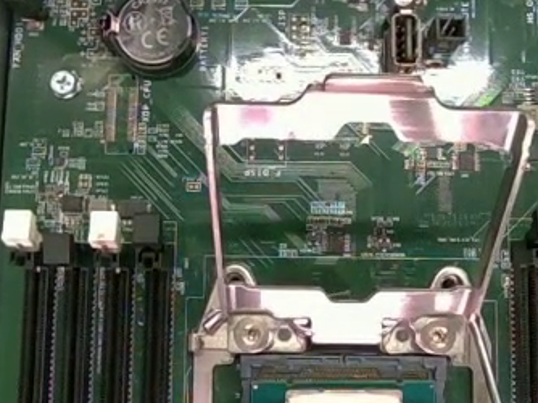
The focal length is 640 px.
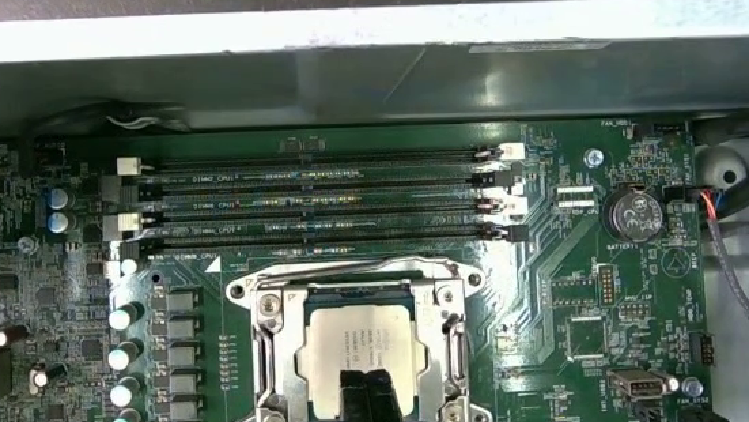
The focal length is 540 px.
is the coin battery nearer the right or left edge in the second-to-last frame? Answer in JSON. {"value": "left"}
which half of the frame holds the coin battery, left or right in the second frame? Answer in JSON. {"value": "right"}
